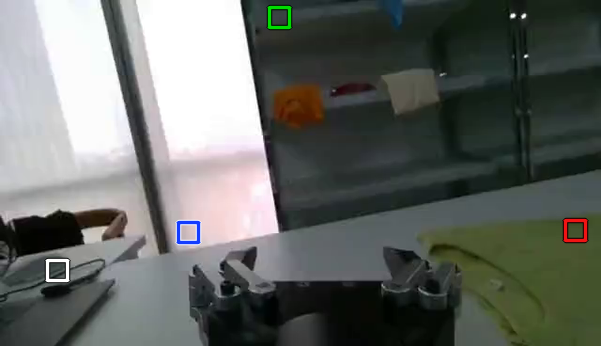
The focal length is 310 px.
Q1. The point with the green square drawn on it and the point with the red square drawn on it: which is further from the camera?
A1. The point with the green square drawn on it.

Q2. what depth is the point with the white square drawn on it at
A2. 624 mm.

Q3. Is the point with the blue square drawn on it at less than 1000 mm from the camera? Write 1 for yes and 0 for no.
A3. 0

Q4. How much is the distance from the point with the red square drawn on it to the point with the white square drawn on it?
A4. 910 mm.

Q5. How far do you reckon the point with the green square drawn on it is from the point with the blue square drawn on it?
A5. 1241 mm.

